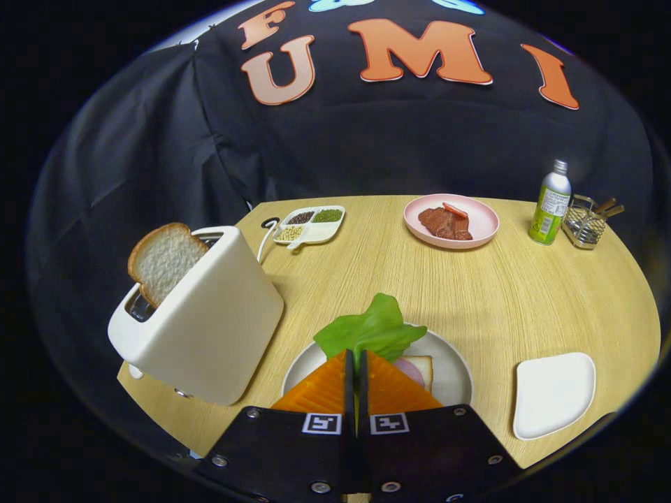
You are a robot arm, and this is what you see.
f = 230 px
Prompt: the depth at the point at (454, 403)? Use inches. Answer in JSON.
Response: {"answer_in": 6.1}

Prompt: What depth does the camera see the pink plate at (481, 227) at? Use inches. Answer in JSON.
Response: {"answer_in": 15.8}

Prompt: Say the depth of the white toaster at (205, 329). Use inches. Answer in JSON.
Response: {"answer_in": 7.2}

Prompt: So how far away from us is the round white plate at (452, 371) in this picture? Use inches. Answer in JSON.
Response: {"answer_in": 7.4}

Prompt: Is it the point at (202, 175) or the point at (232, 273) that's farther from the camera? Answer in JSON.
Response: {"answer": "point at (202, 175)"}

